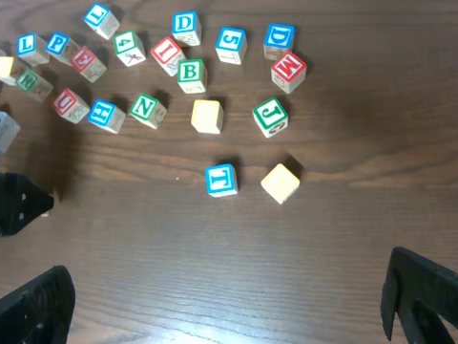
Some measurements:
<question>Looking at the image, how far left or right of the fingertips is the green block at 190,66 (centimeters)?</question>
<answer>Close to 3.9 centimeters left.</answer>
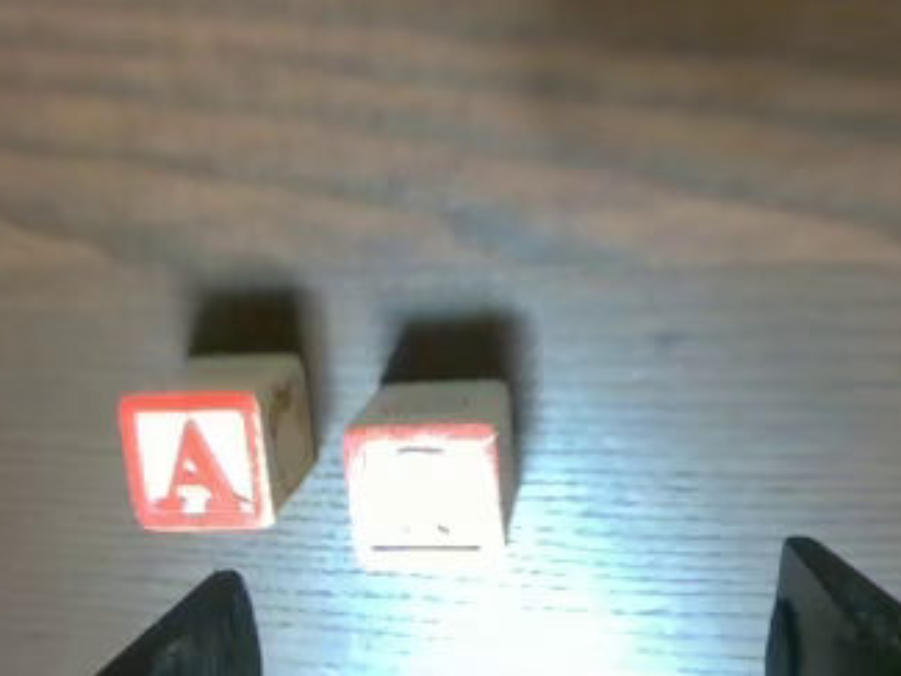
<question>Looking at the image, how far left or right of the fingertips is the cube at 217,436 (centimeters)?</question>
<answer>Close to 5.5 centimeters left.</answer>
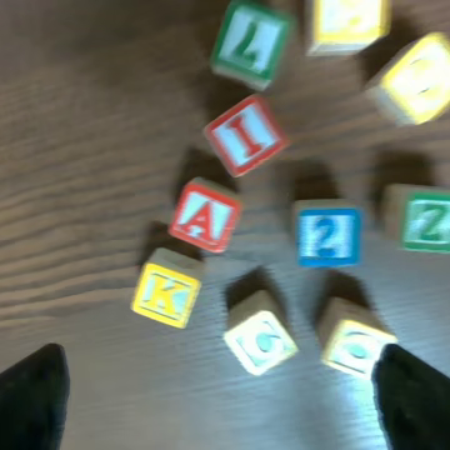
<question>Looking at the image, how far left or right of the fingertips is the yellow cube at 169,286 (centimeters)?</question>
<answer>Close to 2.5 centimeters left.</answer>
